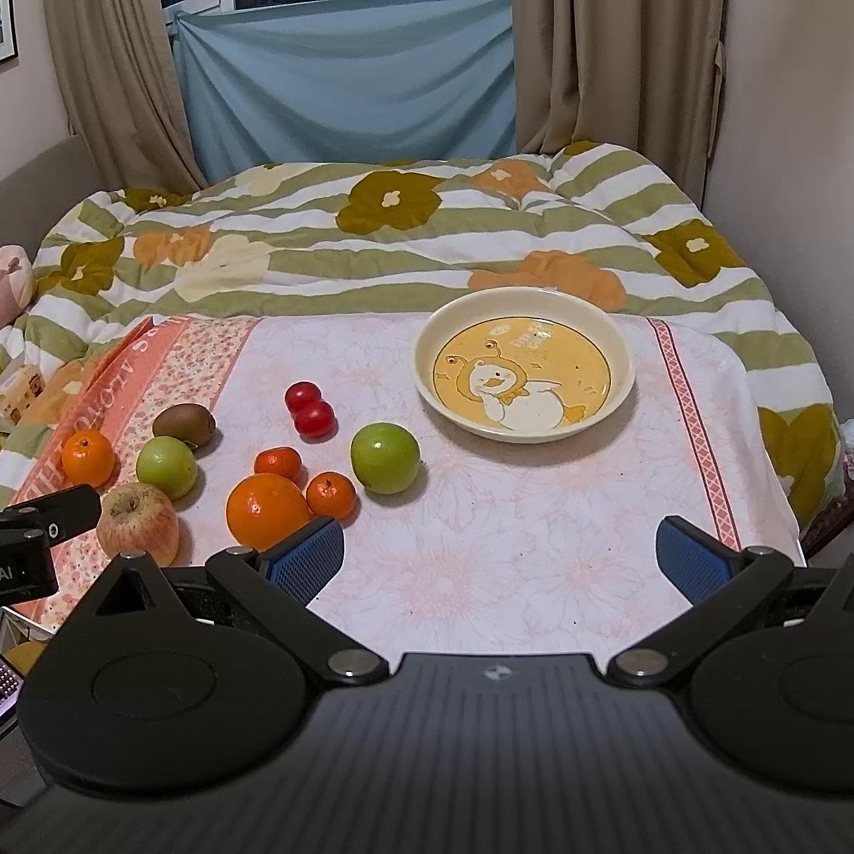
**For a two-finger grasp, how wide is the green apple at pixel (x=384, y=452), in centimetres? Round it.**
5 centimetres

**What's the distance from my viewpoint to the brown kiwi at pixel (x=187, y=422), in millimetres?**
361 millimetres

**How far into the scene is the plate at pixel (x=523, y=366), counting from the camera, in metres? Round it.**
0.45 metres

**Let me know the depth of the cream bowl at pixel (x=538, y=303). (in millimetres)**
492 millimetres

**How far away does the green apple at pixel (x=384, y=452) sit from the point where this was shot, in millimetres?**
336 millimetres

